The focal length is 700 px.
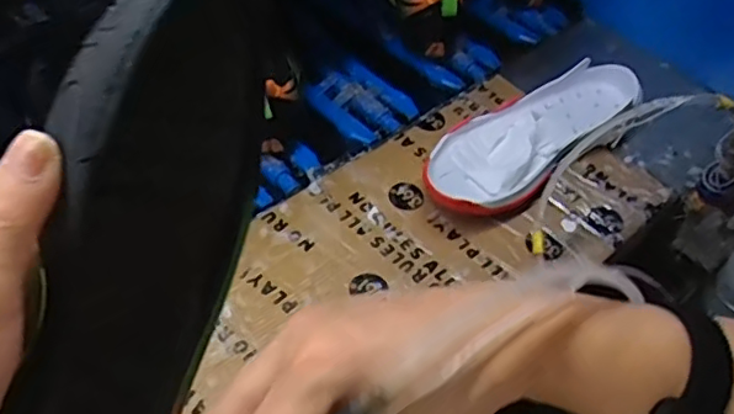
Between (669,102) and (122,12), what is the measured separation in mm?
449

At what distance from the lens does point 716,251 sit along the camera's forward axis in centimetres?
71.1

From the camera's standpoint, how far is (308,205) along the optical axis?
63.6 centimetres

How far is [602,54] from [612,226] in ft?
0.807

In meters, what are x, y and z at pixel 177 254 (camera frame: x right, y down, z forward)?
(-0.084, 0.021, 0.314)

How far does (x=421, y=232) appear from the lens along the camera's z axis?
0.623 meters

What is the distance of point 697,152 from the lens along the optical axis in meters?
0.685

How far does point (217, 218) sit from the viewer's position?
1.051 feet

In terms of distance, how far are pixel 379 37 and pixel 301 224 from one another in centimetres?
30.9

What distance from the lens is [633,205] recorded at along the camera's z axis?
65.6 cm

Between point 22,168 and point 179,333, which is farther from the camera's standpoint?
point 179,333

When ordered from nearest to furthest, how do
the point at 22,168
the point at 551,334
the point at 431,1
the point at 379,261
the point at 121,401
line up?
the point at 22,168 < the point at 551,334 < the point at 121,401 < the point at 379,261 < the point at 431,1

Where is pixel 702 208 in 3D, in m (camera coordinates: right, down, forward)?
(0.320, 0.002, 0.671)

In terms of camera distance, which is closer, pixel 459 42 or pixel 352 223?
pixel 352 223

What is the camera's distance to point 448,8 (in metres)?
0.719

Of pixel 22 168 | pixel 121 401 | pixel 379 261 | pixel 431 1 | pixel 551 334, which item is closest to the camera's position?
pixel 22 168

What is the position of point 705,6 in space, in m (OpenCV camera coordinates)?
(0.437, -0.259, 0.910)

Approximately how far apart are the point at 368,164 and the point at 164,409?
14.87 inches

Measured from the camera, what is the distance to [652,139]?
2.280 feet

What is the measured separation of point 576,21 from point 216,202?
67.2 cm

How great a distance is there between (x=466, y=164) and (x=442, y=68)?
194mm

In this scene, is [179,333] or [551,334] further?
[179,333]

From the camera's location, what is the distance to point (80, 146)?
239 mm
